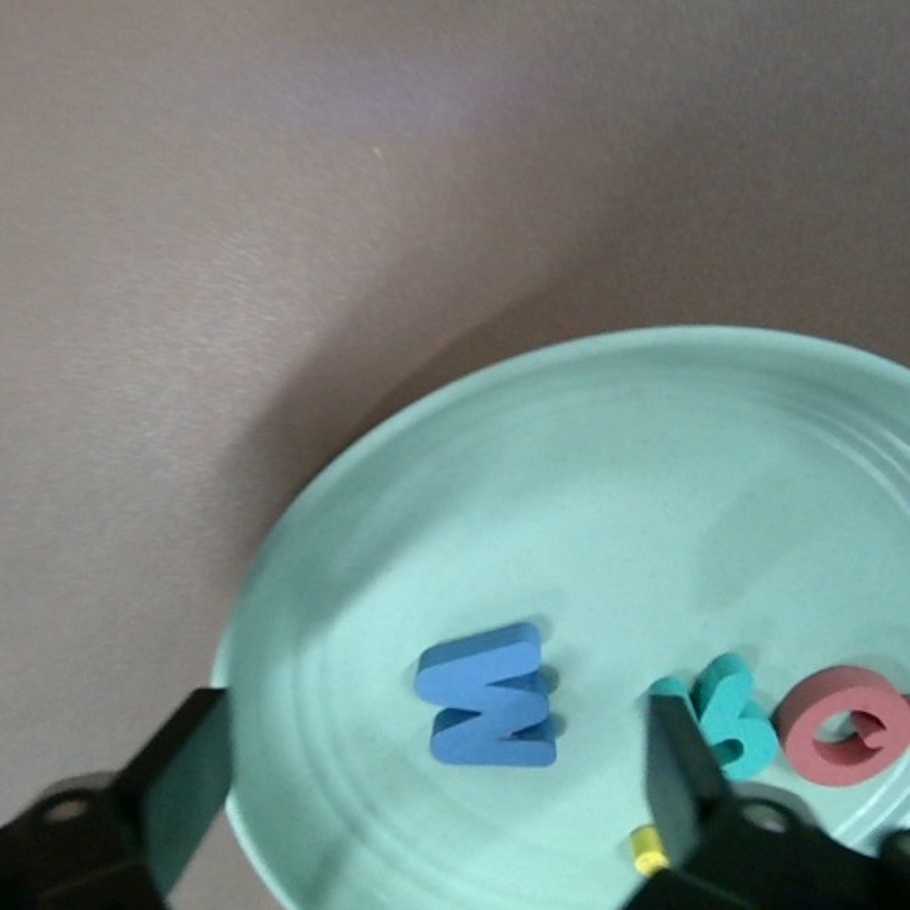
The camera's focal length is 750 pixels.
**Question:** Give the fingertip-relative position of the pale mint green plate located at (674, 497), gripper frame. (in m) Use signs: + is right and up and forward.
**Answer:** (0.053, 0.051, 0.015)

